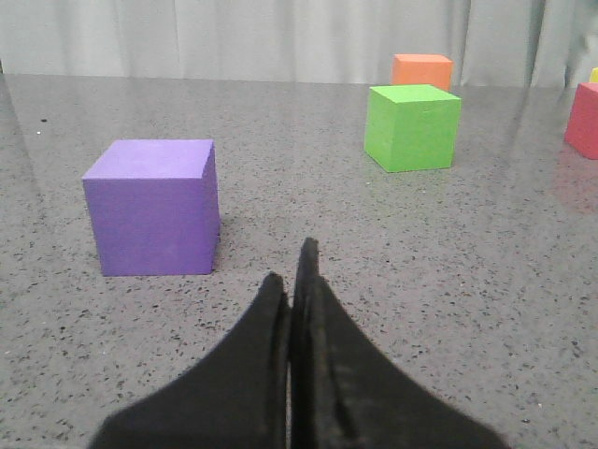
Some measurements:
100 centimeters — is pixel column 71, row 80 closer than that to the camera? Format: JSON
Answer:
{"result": true}
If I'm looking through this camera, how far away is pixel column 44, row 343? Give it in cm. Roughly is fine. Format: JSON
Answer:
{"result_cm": 21}
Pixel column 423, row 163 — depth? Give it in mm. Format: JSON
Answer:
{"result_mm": 401}
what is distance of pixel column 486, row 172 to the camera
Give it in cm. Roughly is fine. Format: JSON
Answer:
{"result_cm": 40}
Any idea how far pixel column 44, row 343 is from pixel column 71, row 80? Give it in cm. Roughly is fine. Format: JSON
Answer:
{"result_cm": 60}
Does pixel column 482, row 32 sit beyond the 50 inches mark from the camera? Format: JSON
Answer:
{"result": false}
